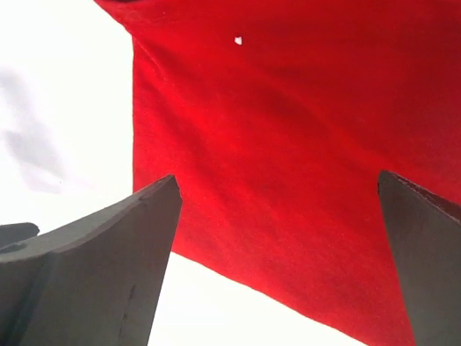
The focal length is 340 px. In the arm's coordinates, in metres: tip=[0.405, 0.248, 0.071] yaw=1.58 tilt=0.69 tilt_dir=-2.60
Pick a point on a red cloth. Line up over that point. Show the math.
Red cloth: pixel (334, 118)
Where the gripper would land: (317, 143)
Gap right in the picture ≈ 0.009 m
Gap up in the picture ≈ 0.017 m
Picture right, in the arm's axes = (cos(yaw), sin(yaw)) = (cos(1.58), sin(1.58)) = (-0.009, 1.000)
Picture up, in the arm's axes = (-sin(yaw), cos(yaw)) = (-1.000, -0.009)
Move = gap right × picture right + gap up × picture up = 0.009 × (-0.009, 1.000) + 0.017 × (-1.000, -0.009) = (-0.017, 0.009) m
New position = tip + move = (0.405, 0.248) + (-0.017, 0.009) = (0.388, 0.257) m
Distance to move = √((-0.017)² + 0.009²) = 0.019 m
Lined up before the move (within 0.02 m)? 0.019 < 0.02, so yes
